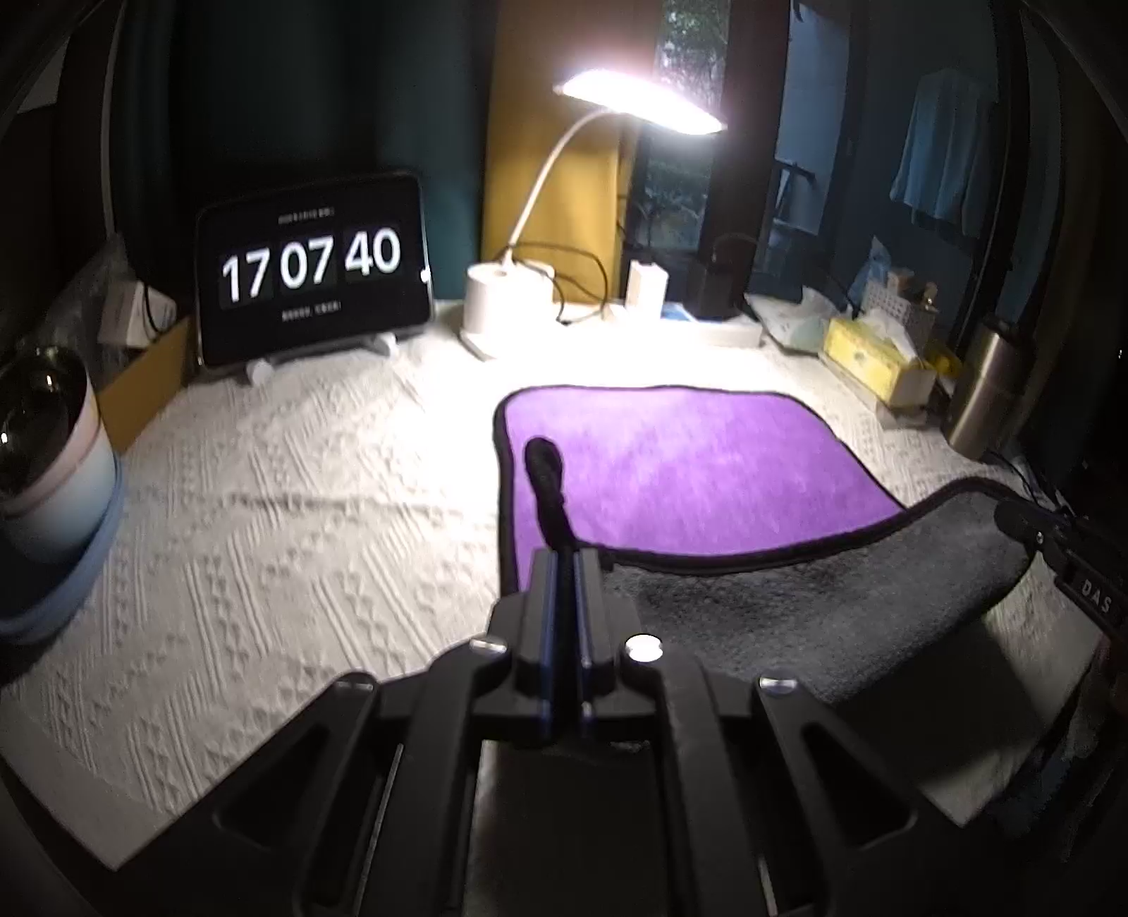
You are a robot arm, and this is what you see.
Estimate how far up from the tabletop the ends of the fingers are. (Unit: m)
0.077 m
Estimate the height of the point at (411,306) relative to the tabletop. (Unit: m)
0.031 m
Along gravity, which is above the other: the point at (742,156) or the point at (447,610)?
The point at (742,156)
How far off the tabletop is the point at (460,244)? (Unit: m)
0.075 m
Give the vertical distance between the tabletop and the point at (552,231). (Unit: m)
0.100 m
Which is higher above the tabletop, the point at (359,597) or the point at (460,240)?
The point at (460,240)
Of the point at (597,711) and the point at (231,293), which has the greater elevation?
The point at (597,711)
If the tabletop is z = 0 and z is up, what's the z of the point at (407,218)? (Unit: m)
0.116 m
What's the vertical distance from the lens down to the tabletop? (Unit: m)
0.188 m
